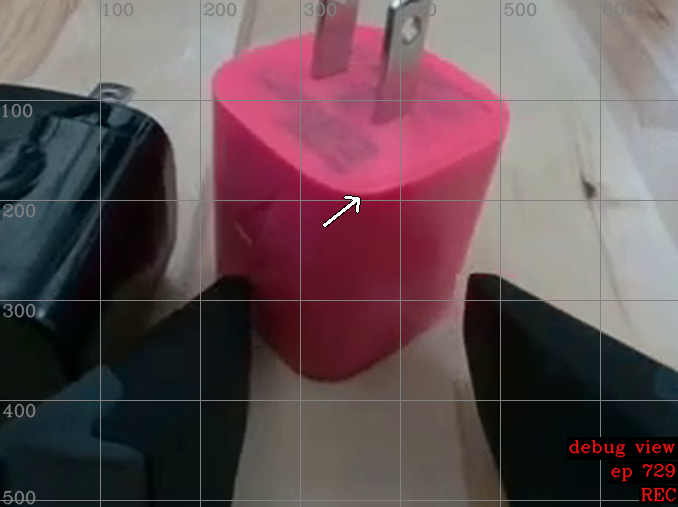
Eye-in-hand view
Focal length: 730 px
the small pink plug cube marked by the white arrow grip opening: 38 mm.
